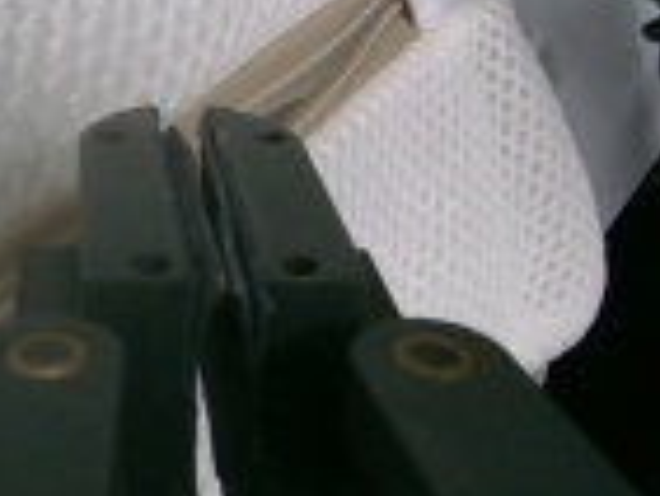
closest to lens, the point at (x=395, y=240) or the point at (x=634, y=100): point at (x=395, y=240)
closest to lens, the point at (x=35, y=147) or the point at (x=53, y=418): point at (x=53, y=418)
closest to lens, the point at (x=330, y=86) or the point at (x=95, y=395): point at (x=95, y=395)
the point at (x=259, y=91) depth (from camera) (m): 0.150
real distance the point at (x=395, y=240) to the point at (x=95, y=395) (m): 0.111
